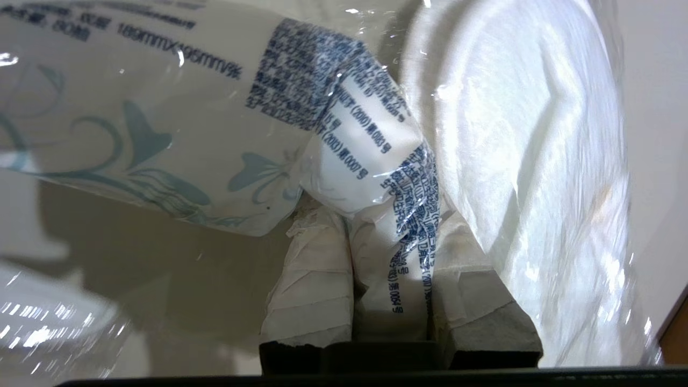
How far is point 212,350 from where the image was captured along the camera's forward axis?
372 millimetres

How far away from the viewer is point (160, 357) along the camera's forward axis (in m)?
0.349

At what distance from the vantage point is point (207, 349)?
370mm

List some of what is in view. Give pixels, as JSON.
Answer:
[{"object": "packet", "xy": [162, 135]}, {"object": "slippers", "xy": [527, 162]}]
